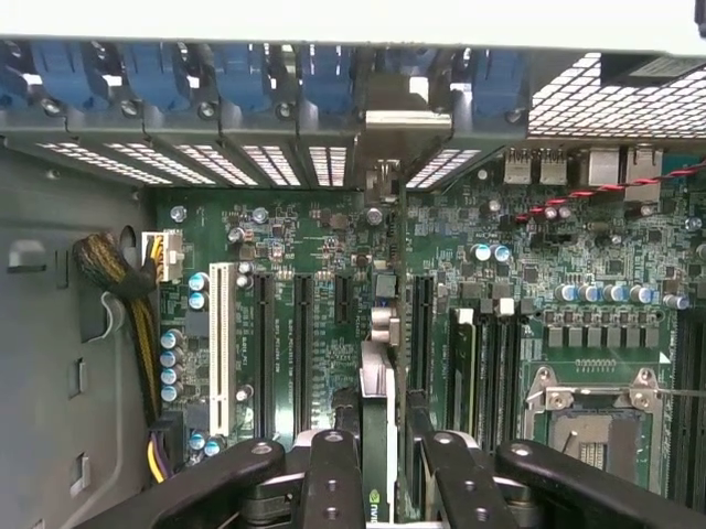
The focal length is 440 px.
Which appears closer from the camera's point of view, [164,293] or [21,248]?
[21,248]

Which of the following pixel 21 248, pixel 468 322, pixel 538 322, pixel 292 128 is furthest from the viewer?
pixel 538 322

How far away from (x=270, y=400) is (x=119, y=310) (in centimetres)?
8.7

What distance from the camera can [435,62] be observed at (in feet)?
0.347

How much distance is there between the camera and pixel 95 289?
17.8 cm

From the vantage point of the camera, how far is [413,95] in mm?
112

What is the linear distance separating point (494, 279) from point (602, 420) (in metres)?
0.097

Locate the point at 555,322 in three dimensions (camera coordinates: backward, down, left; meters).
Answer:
(-0.229, 0.028, -0.108)

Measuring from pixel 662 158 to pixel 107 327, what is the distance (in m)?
0.258

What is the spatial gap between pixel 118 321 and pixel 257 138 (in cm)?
11.2

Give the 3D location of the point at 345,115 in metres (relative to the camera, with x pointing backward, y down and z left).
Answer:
(-0.115, -0.041, 0.002)

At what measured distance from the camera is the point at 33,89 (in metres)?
0.110

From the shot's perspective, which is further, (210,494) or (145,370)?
(145,370)

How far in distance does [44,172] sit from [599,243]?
9.81 inches

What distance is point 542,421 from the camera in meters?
0.231

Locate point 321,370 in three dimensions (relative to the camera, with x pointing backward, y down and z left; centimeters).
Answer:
(-22.6, 5.3, 1.6)

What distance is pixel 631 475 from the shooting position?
233mm

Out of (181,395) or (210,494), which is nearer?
(210,494)

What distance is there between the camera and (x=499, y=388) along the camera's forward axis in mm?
227

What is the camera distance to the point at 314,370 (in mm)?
226

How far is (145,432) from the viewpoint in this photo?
222 mm

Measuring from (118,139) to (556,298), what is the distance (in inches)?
8.28

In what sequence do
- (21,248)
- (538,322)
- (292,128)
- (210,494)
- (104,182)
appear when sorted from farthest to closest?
(538,322)
(104,182)
(21,248)
(292,128)
(210,494)
